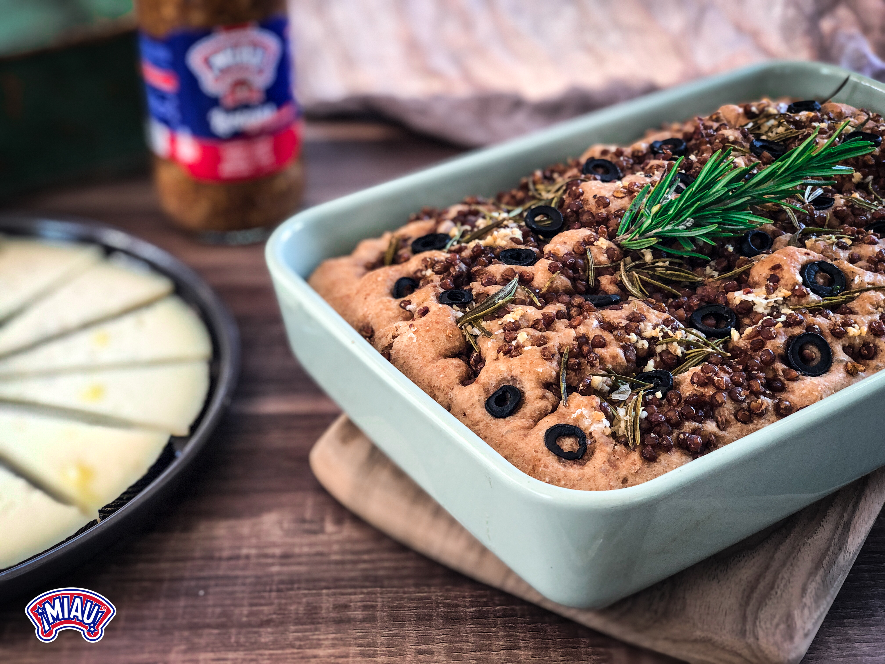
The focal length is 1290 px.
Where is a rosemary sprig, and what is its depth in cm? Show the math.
Pixel: (728, 195)
Endpoints: (615, 239), (870, 143)
Size in the image = √((870 − 615)² + (239 − 143)²) = 272 px
True size ≈ 9.8 cm
Distance = focal length × true size ÷ size in the image = 1290 × 9.8 ÷ 272 = 46.5 cm
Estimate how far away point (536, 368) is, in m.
0.43
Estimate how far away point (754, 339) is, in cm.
43.3
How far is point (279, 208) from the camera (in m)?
0.63
